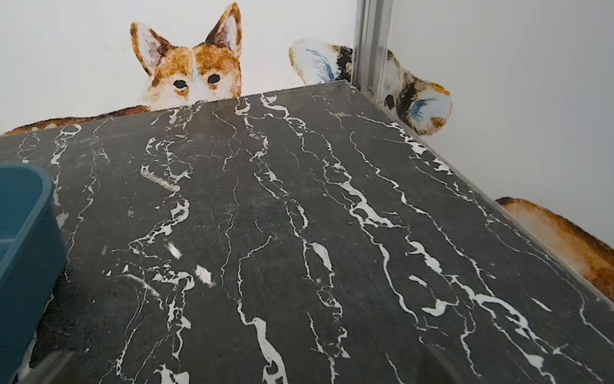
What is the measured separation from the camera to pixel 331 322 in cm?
23.5

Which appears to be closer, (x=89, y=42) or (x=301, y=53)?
(x=89, y=42)

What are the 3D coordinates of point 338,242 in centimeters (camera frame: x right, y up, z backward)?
(2.1, -3.5, -28.5)

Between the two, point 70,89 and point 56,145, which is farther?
point 70,89

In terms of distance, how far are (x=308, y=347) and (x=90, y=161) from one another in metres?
0.293

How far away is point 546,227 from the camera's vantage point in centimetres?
35.3

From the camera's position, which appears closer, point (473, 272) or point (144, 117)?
point (473, 272)

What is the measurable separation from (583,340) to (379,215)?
0.441ft

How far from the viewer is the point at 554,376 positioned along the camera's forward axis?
0.221 m

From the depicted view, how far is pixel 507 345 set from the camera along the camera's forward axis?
0.763 ft

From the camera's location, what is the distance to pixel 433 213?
0.314 m

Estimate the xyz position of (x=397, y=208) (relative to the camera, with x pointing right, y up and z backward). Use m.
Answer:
(0.071, -0.012, -0.316)

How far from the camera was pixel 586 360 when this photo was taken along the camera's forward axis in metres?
0.230

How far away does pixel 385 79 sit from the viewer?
0.551 metres

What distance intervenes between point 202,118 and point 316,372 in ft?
1.044

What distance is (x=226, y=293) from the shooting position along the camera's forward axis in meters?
0.245

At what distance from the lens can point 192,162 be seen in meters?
0.358

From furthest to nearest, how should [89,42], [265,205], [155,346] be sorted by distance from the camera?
[89,42]
[265,205]
[155,346]

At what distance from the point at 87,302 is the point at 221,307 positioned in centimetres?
9.2

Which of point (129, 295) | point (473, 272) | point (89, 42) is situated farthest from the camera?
point (89, 42)

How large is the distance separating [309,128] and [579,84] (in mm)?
230

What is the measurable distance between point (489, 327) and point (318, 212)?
13.3 cm

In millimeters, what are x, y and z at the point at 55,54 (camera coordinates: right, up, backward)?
(-326, 166, -412)
